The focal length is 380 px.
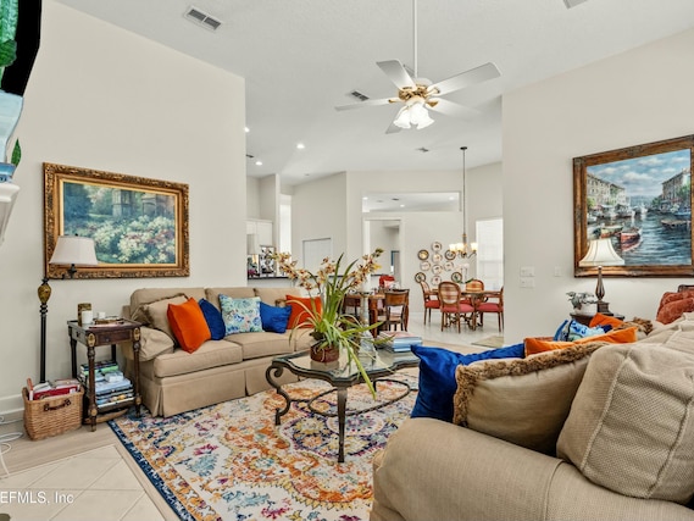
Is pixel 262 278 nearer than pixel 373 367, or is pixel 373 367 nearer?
pixel 373 367

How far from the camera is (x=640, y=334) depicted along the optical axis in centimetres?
154

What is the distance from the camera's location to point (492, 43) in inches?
143

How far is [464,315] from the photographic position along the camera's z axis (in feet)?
26.1

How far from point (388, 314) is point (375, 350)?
2847 mm

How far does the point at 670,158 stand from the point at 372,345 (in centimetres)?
327

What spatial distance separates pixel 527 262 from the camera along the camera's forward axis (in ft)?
14.9

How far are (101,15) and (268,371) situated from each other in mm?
3330

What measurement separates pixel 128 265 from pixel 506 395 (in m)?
3.44

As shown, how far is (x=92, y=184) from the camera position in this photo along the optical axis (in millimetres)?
3203

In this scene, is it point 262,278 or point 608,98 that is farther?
point 262,278

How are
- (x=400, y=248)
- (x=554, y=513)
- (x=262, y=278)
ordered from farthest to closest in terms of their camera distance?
(x=400, y=248), (x=262, y=278), (x=554, y=513)

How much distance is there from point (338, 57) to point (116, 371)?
353 cm

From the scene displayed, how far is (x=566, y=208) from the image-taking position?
4265 mm

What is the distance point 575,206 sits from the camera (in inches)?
165

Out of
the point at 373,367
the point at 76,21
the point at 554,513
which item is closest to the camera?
the point at 554,513

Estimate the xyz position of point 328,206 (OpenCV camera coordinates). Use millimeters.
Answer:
(-434, -1231, 8661)

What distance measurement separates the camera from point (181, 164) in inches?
151

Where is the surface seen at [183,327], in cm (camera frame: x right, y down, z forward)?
(-133, 54, 301)

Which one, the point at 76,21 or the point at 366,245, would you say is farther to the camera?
the point at 366,245

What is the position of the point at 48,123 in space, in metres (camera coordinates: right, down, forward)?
(-2.43, -1.11, 2.97)

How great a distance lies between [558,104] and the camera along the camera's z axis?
4.30 metres

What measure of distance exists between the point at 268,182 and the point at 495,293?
16.8ft
